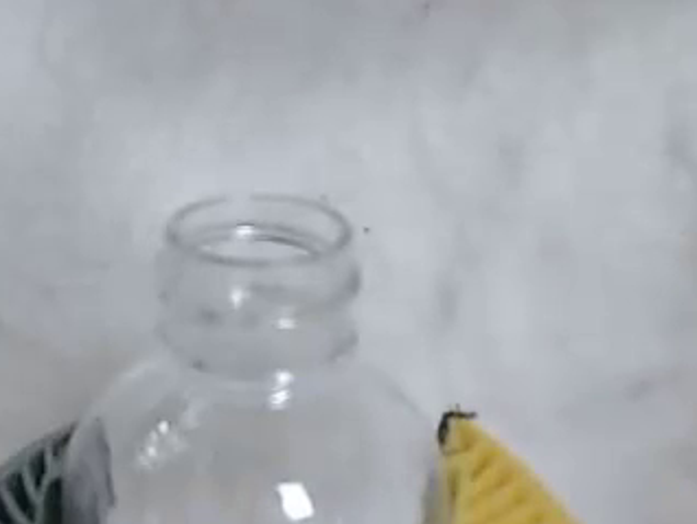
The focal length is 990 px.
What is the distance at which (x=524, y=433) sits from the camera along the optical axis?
0.489 ft

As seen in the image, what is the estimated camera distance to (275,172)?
0.480 ft

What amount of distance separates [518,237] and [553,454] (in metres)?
0.032

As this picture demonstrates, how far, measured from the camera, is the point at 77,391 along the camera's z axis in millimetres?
149

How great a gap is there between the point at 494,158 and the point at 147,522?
7.1 cm

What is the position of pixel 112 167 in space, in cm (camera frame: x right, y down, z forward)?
(-3.5, -1.4, 14.6)

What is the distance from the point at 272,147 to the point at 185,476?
0.049 meters

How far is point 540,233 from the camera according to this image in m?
0.147

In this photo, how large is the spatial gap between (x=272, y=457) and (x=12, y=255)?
51 mm

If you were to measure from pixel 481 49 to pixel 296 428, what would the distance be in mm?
59

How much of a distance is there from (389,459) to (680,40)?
0.070 metres

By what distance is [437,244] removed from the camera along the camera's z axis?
0.147m

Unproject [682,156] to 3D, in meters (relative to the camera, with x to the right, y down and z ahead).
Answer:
(0.046, -0.014, 0.146)

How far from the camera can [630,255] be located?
14.7cm

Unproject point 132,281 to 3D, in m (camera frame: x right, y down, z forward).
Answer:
(-0.033, 0.003, 0.148)

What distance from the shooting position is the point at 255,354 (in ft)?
0.478

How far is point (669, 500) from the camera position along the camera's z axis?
5.90 inches

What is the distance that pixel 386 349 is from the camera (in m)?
0.148
